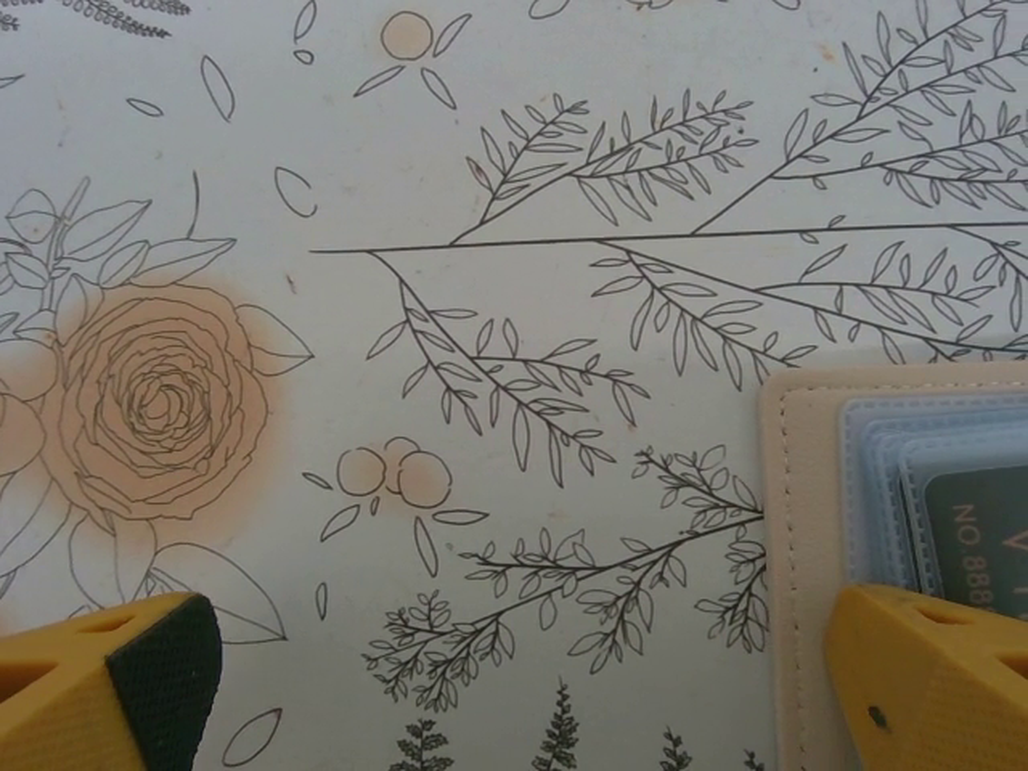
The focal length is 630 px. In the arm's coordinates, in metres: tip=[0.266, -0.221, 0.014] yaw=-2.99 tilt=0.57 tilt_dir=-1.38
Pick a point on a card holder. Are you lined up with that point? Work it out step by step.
Card holder: pixel (795, 548)
Going straight down, the gripper lands at: (521, 609)
Error right in the image ~ 0.044 m
Error up in the image ~ 0.008 m
Image right, in the arm's axes = (cos(yaw), sin(yaw)) = (cos(-2.99), sin(-2.99)) = (-0.989, -0.151)
Image up, in the arm's axes = (-sin(yaw), cos(yaw)) = (0.151, -0.989)
Move = error right * image right + error up * image up = 0.044 * (-0.989, -0.151) + 0.008 * (0.151, -0.989) = (-0.042, -0.015) m
Goal = tip + move = (0.266, -0.221) + (-0.042, -0.015) = (0.224, -0.236) m
Length of the move = sqrt((-0.042)**2 + (-0.015)**2) = 0.045 m
Lined up (within 0.02 m)? 0.045 >= 0.02, so no
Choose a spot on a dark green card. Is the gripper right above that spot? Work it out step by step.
Dark green card: pixel (980, 538)
Going straight down, the gripper lands at: (521, 609)
Error right in the image ~ 0.068 m
Error up in the image ~ 0.011 m
Image right, in the arm's axes = (cos(yaw), sin(yaw)) = (cos(-2.99), sin(-2.99)) = (-0.989, -0.151)
Image up, in the arm's axes = (-sin(yaw), cos(yaw)) = (0.151, -0.989)
Move = error right * image right + error up * image up = 0.068 * (-0.989, -0.151) + 0.011 * (0.151, -0.989) = (-0.066, -0.021) m
Goal = tip + move = (0.266, -0.221) + (-0.066, -0.021) = (0.200, -0.242) m
Length of the move = sqrt((-0.066)**2 + (-0.021)**2) = 0.069 m
Lined up (within 0.02 m)? 0.069 >= 0.02, so no
